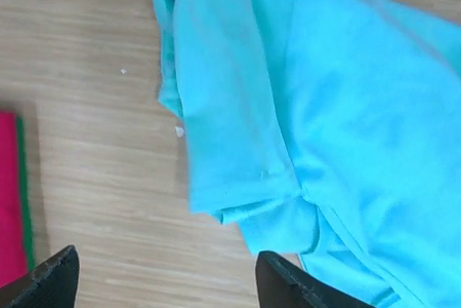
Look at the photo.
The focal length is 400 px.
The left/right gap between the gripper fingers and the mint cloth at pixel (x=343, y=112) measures 11.7 cm to the right.
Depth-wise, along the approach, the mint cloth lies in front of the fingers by 14.3 cm.
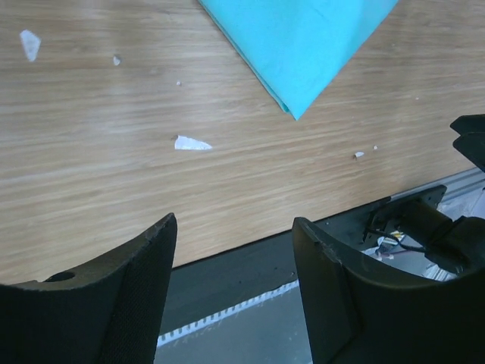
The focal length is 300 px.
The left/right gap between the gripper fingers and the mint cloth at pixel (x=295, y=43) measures 4.7 cm to the right.
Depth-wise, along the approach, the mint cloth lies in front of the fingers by 15.7 cm.
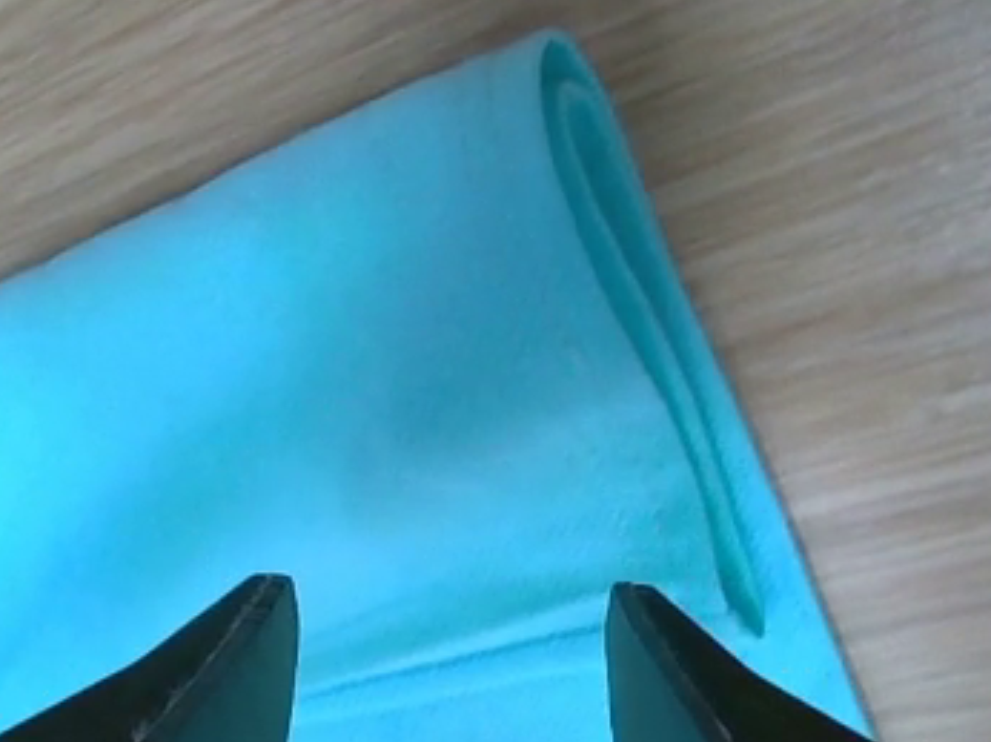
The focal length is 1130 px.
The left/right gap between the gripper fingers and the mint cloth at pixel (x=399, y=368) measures 0.8 cm to the left.
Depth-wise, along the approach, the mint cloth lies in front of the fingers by 4.1 cm.
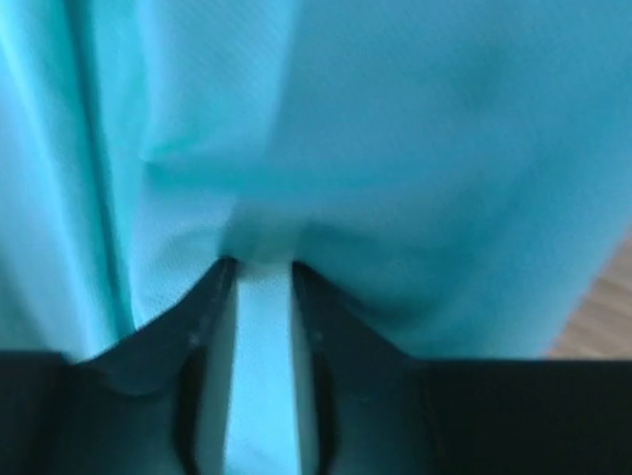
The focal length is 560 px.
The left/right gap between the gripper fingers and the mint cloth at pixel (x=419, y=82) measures 3.2 cm to the right.
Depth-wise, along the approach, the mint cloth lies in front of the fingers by 0.8 cm.
